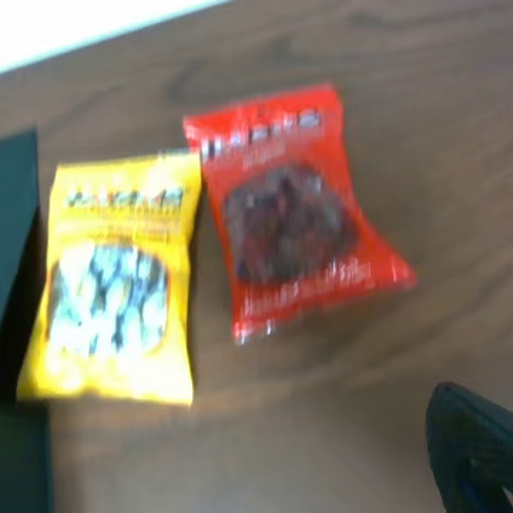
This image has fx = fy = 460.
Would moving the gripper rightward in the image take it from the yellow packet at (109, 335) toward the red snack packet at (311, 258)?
yes
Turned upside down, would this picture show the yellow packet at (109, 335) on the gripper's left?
no
